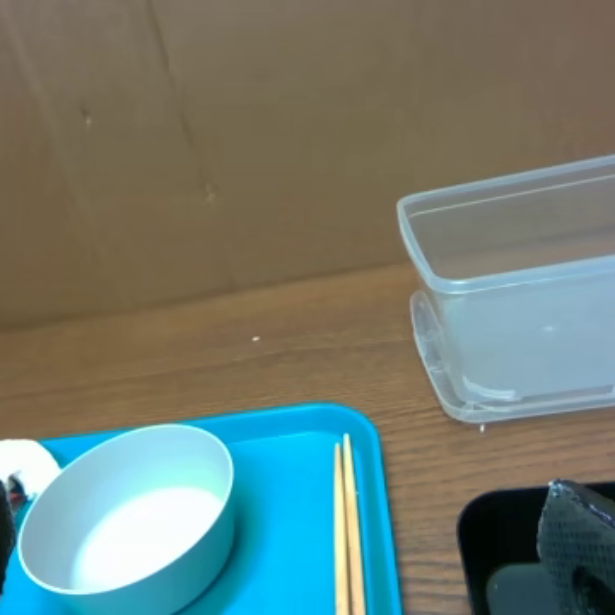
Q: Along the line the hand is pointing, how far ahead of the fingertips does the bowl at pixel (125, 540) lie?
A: 175mm along the approach axis.
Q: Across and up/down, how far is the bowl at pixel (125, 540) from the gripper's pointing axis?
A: The gripper should go 91mm left and 200mm down.
